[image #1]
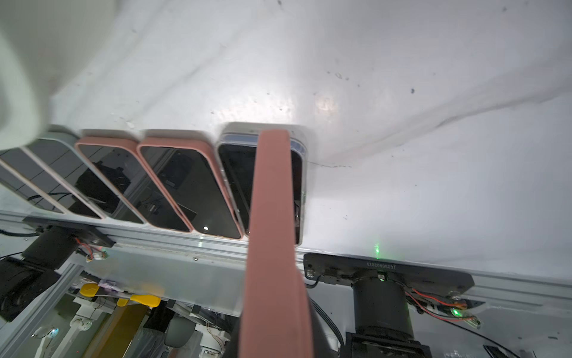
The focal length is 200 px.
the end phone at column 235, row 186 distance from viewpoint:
19 cm
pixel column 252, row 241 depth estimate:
8 cm
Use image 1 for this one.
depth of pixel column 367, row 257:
25 cm
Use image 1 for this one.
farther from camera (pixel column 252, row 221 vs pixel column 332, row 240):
pixel column 332, row 240
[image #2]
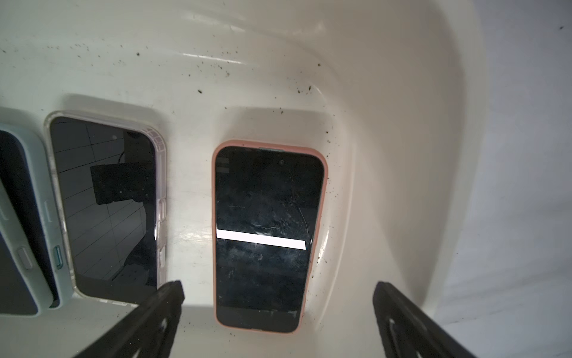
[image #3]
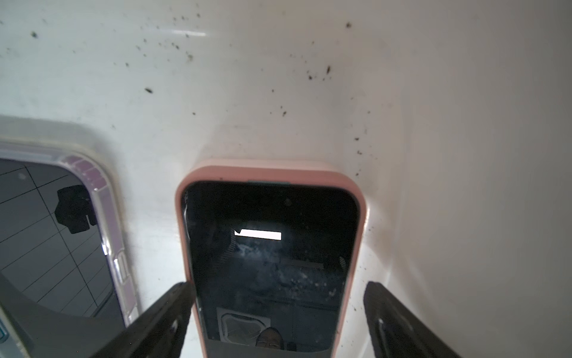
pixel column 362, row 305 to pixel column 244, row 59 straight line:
14 cm
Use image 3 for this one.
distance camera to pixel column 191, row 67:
8 cm
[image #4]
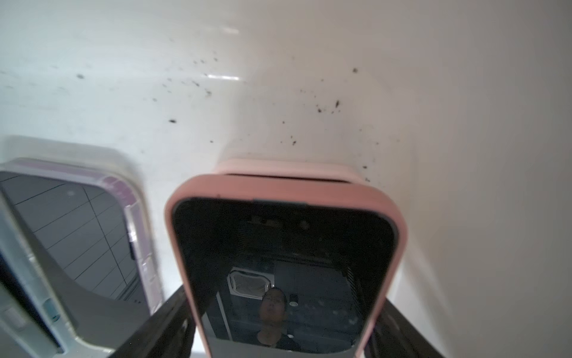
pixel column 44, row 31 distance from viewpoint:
8 cm
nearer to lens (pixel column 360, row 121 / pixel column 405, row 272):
pixel column 360, row 121
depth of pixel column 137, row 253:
12 cm
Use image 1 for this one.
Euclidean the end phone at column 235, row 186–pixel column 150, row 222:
19 cm
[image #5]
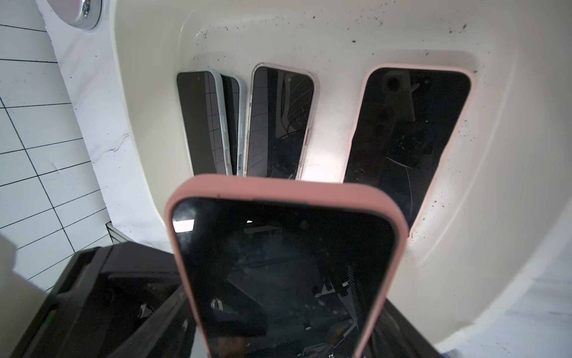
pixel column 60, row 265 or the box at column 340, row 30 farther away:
pixel column 60, row 265
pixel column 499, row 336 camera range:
20 cm
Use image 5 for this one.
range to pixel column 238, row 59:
23 cm
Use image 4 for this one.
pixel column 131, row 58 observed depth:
8 cm
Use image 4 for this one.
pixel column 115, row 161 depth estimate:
10 cm
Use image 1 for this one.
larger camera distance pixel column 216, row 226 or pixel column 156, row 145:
pixel column 216, row 226
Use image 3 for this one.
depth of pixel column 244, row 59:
8 cm
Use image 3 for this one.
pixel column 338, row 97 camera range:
8 cm
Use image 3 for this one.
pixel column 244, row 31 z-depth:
7 cm
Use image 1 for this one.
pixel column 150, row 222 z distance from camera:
29 cm
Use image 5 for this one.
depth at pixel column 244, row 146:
27 cm
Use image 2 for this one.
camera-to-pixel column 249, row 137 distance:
14 cm
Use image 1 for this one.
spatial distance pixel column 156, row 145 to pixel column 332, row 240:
21 cm
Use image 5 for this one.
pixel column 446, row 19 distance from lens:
14 cm
